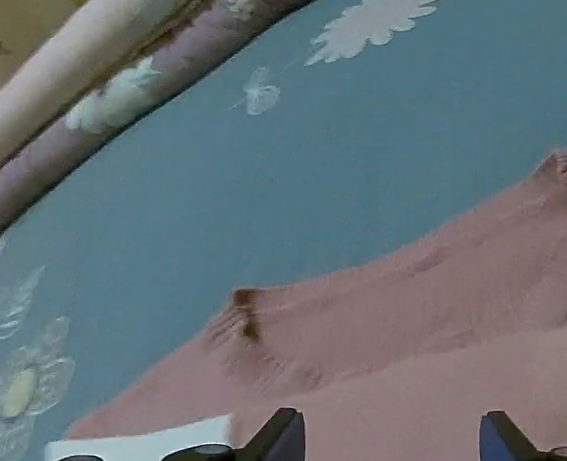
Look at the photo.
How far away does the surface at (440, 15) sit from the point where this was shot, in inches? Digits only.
18.9
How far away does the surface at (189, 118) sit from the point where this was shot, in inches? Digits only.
28.5
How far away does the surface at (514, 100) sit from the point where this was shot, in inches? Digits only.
12.8
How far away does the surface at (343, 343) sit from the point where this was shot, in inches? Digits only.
10.8
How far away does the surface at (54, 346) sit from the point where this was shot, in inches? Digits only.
20.6
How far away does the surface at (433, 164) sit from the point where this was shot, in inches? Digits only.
13.1
